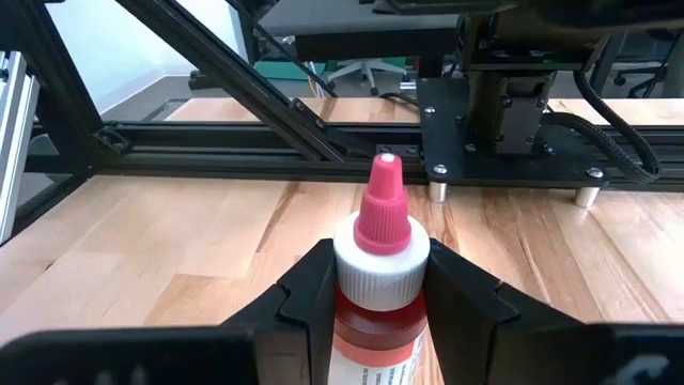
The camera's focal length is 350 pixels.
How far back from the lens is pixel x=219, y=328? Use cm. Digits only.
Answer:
3.6
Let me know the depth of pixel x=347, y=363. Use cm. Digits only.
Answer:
10.6
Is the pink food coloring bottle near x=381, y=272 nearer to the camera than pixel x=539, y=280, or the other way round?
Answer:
pink food coloring bottle near x=381, y=272
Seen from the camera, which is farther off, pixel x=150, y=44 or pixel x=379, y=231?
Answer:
pixel x=150, y=44
